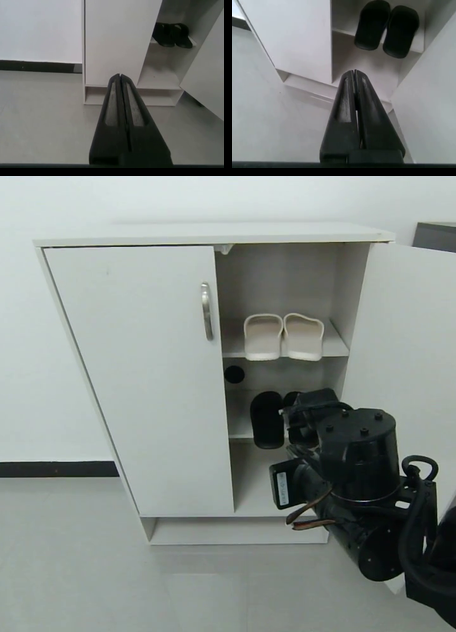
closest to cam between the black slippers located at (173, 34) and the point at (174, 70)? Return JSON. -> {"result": "black slippers located at (173, 34)"}
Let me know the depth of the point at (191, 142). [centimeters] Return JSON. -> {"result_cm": 50.7}
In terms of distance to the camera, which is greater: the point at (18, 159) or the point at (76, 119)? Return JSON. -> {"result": "point at (76, 119)"}
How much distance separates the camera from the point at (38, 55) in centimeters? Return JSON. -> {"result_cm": 62.5}
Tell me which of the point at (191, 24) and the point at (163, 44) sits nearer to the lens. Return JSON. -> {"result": "point at (163, 44)"}
